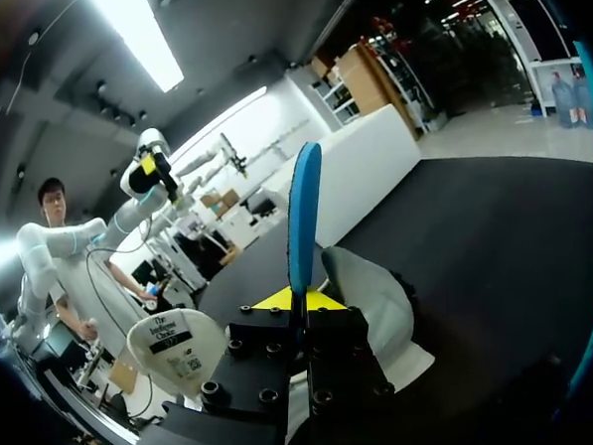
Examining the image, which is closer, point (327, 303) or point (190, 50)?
point (327, 303)

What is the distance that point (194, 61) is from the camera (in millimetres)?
2570

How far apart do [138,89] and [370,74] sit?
364.3 centimetres

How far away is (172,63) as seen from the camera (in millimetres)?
1381

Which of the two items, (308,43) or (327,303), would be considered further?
(308,43)

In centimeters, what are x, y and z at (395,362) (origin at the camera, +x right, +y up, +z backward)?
(8.0, -11.5, -13.0)

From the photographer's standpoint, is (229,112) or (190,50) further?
(229,112)

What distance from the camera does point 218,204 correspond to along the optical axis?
13.459 feet

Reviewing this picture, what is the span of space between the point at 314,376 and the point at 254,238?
385.4 cm

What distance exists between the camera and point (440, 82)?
234.6 cm

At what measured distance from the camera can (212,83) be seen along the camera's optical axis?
3.699 metres

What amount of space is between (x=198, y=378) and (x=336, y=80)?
15.705 ft

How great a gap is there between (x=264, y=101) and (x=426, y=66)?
3495 millimetres

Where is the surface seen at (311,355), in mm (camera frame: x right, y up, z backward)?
(5, -50, -68)

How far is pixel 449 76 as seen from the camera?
2.352m

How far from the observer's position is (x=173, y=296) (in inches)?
86.51

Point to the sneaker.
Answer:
(377, 294)

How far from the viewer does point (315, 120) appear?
14.690 feet
